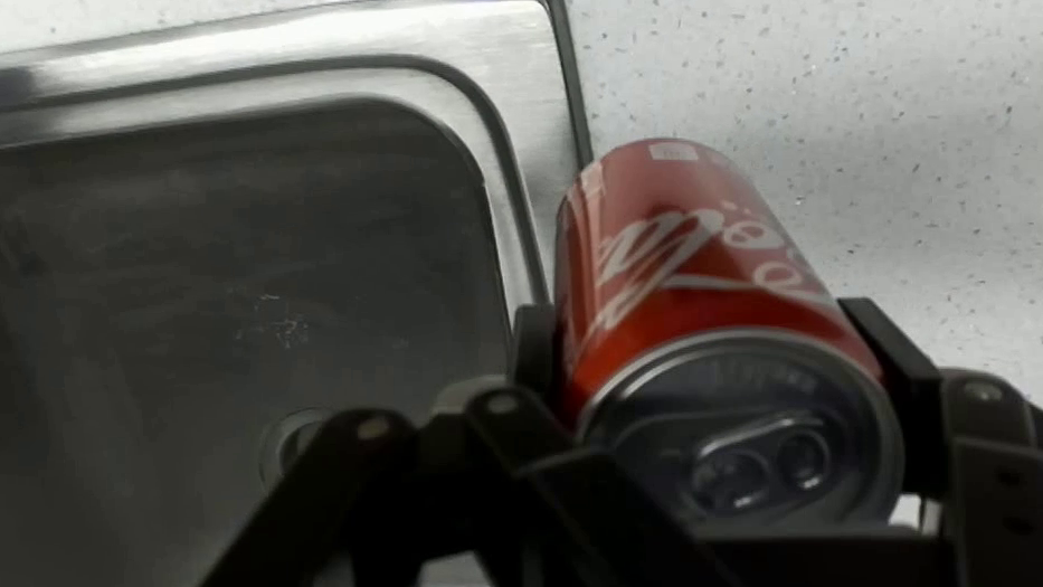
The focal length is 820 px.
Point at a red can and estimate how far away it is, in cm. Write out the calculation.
Position in the image: (722, 388)
Opposite edges: (559, 334), (856, 331)
Apparent size = sqrt((856 - 559)^2 + (334 - 331)^2) = 297 px
Actual size: about 5.1 cm
Distance = focal length * actual size / apparent size = 820 * 5.1 / 297 = 14.1 cm
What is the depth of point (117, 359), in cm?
56.9
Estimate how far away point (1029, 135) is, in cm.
32.7
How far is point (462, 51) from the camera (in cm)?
33.5
